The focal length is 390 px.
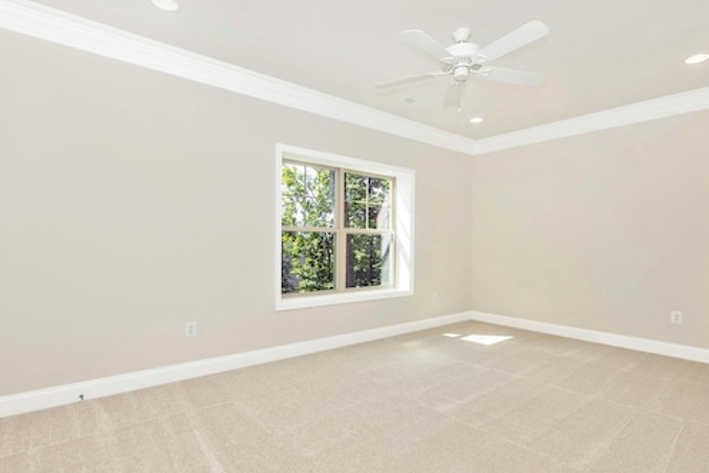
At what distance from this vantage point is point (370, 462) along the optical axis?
207cm

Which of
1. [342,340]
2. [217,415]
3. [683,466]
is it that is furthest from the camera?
[342,340]

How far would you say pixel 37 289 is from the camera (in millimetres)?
2765

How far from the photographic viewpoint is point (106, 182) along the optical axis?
305 cm

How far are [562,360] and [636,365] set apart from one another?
677 mm

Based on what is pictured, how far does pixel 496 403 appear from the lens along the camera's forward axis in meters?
2.81

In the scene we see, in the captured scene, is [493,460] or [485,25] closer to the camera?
[493,460]

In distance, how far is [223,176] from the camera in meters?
3.62

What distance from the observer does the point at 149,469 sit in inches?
79.1

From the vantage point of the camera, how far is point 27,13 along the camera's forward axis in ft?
9.07

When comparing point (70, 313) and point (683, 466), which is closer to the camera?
point (683, 466)

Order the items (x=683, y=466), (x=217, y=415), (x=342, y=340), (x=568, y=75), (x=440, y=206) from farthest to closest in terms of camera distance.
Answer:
1. (x=440, y=206)
2. (x=342, y=340)
3. (x=568, y=75)
4. (x=217, y=415)
5. (x=683, y=466)

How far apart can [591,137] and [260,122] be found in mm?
3822

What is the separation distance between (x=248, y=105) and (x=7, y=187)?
6.26ft

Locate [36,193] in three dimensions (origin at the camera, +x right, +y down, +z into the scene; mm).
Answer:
(-2167, -284, 2797)

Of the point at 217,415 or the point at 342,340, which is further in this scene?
the point at 342,340

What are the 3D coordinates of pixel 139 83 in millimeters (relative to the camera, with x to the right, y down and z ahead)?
(-1679, -1188, 3227)

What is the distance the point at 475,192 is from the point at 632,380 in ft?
10.9

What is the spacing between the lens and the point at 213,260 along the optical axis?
3.53 meters

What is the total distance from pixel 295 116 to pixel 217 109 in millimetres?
780

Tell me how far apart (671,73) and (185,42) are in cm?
413

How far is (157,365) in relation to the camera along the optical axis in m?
3.22

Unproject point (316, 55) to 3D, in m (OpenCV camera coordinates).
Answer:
(-0.30, -1.47, 3.31)
